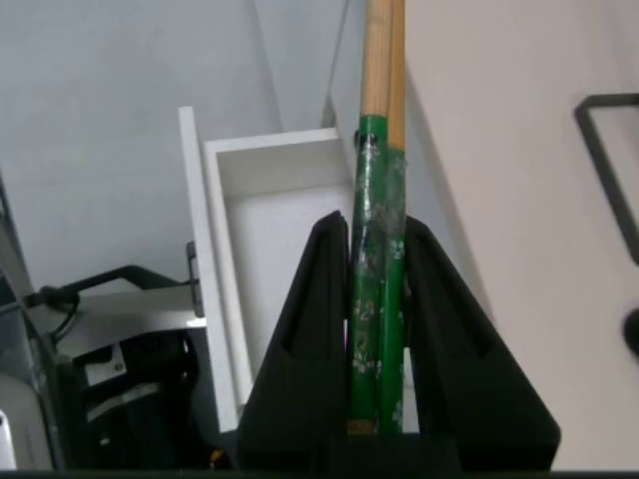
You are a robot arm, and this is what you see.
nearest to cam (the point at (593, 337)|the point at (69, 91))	The point at (593, 337)
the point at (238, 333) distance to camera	49.8 cm
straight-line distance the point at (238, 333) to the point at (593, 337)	36.3 cm
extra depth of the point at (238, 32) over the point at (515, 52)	94.5 cm
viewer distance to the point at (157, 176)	111.5 cm
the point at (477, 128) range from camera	27.4 cm
